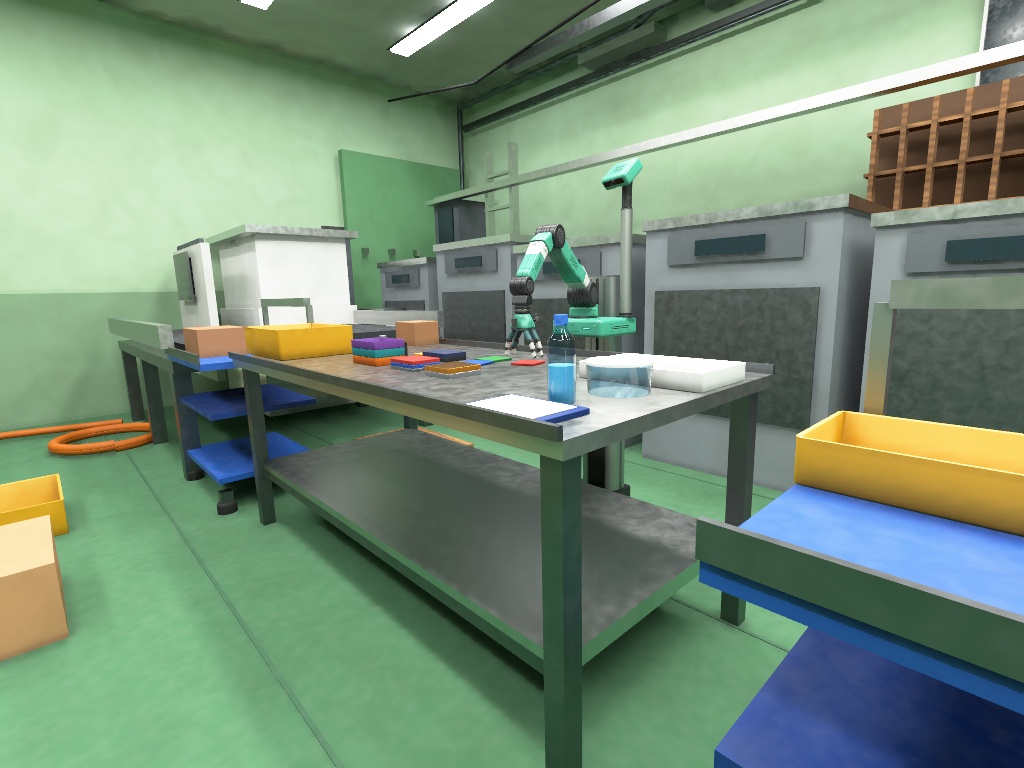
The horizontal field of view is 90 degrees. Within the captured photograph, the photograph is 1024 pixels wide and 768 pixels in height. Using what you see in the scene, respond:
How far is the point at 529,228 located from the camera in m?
7.21

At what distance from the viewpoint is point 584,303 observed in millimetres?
2338

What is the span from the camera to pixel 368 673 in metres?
1.57

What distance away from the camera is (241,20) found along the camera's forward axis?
5387 mm

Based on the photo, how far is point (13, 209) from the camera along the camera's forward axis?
15.504 feet

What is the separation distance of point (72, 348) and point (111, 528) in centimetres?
351.9

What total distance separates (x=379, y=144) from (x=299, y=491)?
6.18 meters

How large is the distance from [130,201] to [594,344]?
541.9 centimetres

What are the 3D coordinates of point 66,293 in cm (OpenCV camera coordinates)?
(-433.6, -88.1, 500.8)

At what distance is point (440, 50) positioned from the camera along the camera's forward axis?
242.69 inches

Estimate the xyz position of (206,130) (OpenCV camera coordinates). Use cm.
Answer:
(-337.3, -279.9, 568.1)

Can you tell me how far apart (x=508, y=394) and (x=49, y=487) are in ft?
10.13

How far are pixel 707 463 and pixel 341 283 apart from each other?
4084 mm

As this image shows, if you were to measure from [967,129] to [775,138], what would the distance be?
1.78 m

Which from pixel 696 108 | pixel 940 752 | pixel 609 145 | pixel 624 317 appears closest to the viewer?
pixel 940 752

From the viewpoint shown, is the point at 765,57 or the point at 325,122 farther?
the point at 325,122

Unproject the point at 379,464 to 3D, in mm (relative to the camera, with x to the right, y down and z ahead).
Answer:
(-646, 392, 2507)

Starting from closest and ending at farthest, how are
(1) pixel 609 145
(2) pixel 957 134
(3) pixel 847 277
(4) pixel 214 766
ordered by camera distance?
1. (4) pixel 214 766
2. (3) pixel 847 277
3. (2) pixel 957 134
4. (1) pixel 609 145

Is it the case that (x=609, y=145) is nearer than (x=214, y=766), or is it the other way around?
(x=214, y=766)

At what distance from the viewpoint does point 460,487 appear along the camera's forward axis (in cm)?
218.0

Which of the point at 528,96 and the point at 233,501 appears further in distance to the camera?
the point at 528,96

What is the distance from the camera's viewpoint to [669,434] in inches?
132.14

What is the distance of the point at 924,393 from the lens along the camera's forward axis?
2.38 metres
